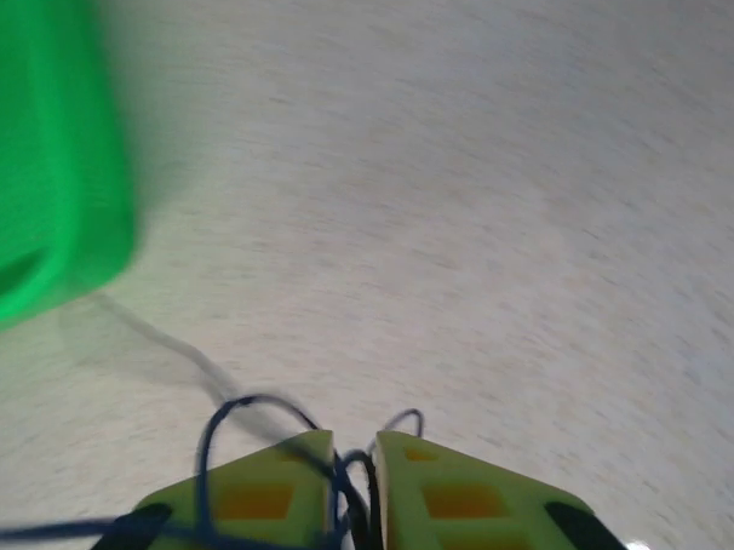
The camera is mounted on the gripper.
- approach-axis distance from the jaw tips to the green basket located at (68, 154): 211mm.
- the green basket located at (68, 154) lateral position vs fingertips: Left by 167mm.
